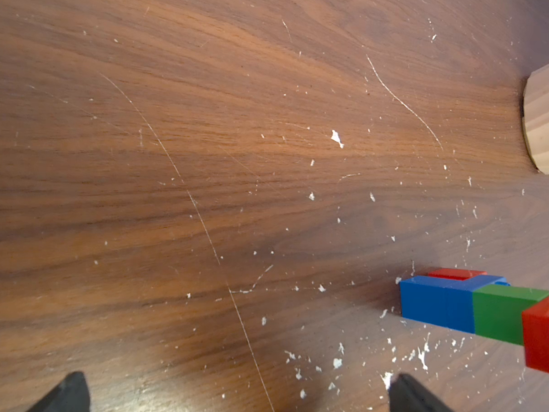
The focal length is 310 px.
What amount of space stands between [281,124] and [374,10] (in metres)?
0.164

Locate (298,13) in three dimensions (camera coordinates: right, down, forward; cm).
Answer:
(1.7, -14.0, 23.9)

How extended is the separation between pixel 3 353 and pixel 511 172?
1.899 ft

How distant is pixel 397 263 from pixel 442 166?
12.7cm

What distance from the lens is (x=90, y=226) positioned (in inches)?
5.71

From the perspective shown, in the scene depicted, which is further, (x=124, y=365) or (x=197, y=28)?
(x=197, y=28)

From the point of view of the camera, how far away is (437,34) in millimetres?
369

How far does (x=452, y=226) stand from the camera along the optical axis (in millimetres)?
370

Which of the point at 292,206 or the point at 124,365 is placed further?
the point at 292,206

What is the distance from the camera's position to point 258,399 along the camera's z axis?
8.01 inches

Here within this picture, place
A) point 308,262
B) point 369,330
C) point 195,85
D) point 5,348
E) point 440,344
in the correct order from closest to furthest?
point 5,348 → point 195,85 → point 308,262 → point 369,330 → point 440,344

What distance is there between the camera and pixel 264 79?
8.53 inches

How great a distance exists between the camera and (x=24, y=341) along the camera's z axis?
12.6cm

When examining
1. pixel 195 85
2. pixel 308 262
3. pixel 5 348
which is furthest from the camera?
pixel 308 262

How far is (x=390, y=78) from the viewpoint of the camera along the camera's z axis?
311 mm

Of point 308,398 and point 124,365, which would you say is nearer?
point 124,365

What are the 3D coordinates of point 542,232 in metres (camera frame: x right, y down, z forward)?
(0.416, 0.038, 0.543)

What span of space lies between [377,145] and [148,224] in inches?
8.56

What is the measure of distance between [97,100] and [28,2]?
1.98 inches

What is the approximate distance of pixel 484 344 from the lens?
40.5 centimetres

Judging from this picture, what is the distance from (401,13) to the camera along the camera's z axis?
32.6 centimetres

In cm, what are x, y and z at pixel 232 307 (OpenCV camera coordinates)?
(-2.8, 6.0, 19.4)

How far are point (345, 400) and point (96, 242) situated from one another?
0.219m
